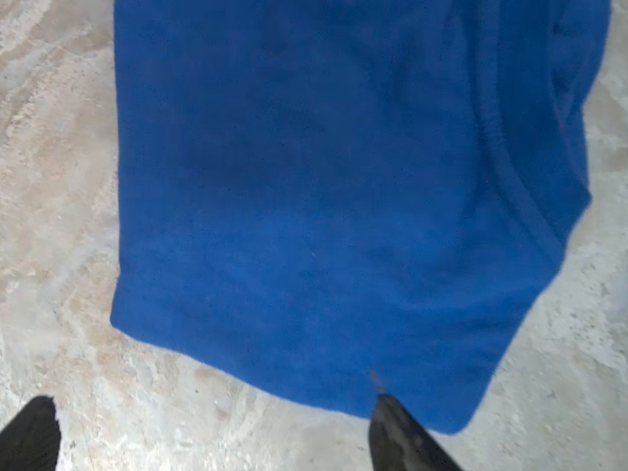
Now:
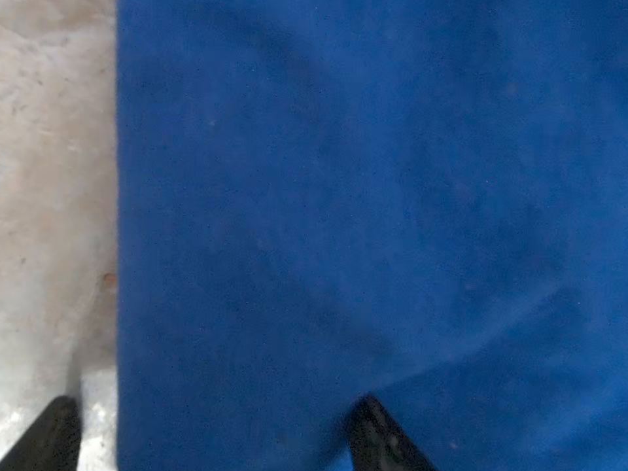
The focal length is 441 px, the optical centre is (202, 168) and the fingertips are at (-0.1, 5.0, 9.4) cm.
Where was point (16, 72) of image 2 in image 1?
[72, 71]
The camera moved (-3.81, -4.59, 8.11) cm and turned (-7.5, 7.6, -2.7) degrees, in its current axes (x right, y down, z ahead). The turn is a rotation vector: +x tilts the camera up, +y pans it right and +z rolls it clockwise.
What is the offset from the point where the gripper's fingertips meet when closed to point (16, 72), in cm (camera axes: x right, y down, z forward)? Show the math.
Same point in image 1: (72, 71)
Lens distortion: small, but non-square pixels can throw off triangulation
Depth by eye ≈ 8.6 cm
Right of the camera = (x - centre x) · depth / focal length = (16 - 202) · 8.6 / 441 = -3.6 cm
Down from the camera = (y - centre y) · depth / focal length = (72 - 168) · 8.6 / 441 = -1.9 cm
From the fingertips = (right, down, depth) - fingertips = (-3.6, -1.9, 8.6) - (-0.1, 5.0, 9.4) = (-3.5, -6.9, -0.8) cm
Between the fingers? no
